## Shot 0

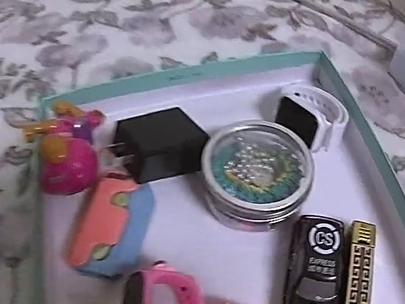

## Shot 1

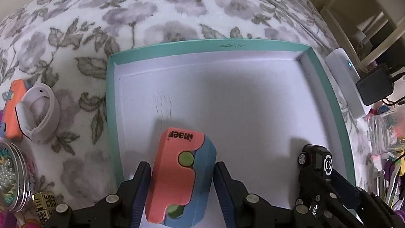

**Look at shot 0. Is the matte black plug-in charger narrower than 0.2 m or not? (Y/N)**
Y

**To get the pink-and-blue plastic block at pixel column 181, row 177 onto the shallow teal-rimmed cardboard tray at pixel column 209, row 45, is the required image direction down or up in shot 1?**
up

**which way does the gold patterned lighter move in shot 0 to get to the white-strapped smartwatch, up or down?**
up

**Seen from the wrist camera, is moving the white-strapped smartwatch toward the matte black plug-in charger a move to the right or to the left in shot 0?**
left

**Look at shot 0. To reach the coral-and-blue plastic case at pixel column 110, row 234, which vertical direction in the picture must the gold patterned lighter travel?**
up

